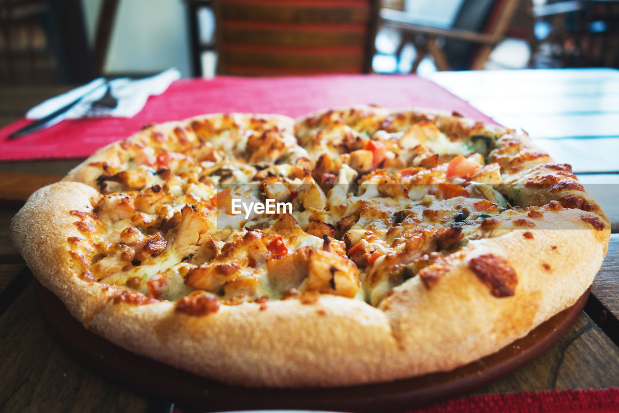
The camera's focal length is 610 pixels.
- From where this photo was taken, how far away is the pizza located at [314, 245] in cm?
- about 32.0 centimetres
- Please report the distance between the lens and the terracotta pizza plate. Give it in cm.
- about 25.3 centimetres
- depth of point [412, 308]
Give it in cm.
- about 26.8 centimetres
- What distance separates the white napkin from the camera in cm?
- about 67.3 centimetres
- which is nearer, point [618, 201] or point [372, 211]
- point [372, 211]
- From the camera, how far is point [255, 155] in cm?
- about 43.7 centimetres
